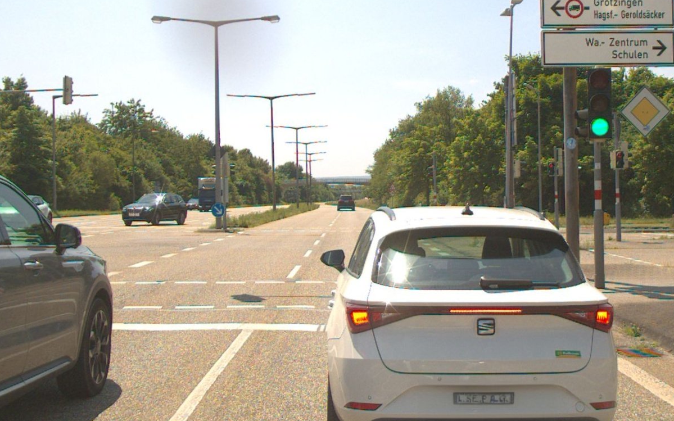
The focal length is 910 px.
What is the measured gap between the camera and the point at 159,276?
17.7m

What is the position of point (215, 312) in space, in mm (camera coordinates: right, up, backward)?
(-1608, -1294, -12149)

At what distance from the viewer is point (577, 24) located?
16757 mm

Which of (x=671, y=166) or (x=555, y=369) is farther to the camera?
(x=671, y=166)

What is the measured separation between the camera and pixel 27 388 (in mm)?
5498

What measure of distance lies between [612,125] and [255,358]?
8305 millimetres

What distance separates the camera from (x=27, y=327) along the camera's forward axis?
5.53 m

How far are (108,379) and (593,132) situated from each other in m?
9.86

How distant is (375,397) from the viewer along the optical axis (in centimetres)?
480

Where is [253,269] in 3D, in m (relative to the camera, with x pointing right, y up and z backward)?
(-1.75, -1.18, -19.34)

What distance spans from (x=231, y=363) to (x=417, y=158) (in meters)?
63.8

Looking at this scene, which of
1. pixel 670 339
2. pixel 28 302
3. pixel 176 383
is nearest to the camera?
pixel 28 302

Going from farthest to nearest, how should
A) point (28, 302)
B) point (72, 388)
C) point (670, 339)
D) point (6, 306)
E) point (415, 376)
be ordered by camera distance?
1. point (670, 339)
2. point (72, 388)
3. point (28, 302)
4. point (6, 306)
5. point (415, 376)

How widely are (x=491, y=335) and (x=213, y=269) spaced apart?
14903mm

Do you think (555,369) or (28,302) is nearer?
(555,369)

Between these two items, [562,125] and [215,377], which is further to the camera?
[562,125]

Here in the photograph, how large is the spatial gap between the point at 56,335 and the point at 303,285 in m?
9.78

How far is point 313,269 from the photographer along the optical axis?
1932 cm

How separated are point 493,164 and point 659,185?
37.4 feet

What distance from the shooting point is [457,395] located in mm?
4689

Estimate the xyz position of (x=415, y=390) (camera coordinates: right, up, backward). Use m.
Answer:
(0.41, -0.90, -4.74)

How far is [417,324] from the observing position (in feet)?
15.8

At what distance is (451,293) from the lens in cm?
480
